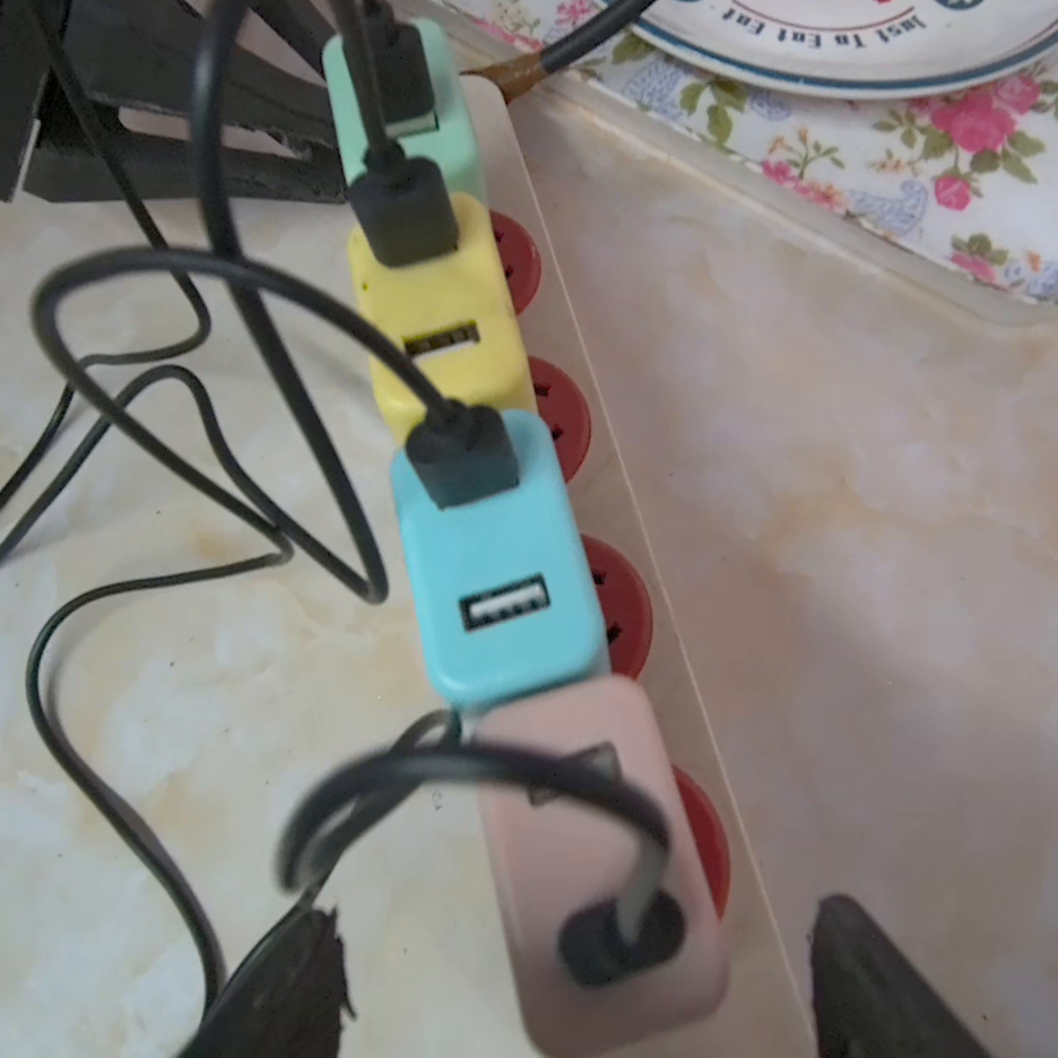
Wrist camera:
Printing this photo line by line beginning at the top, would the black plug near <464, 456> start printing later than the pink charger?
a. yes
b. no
b
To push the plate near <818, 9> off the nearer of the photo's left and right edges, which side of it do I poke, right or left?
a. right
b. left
b
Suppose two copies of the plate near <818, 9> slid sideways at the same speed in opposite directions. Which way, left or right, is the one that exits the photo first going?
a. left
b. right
b
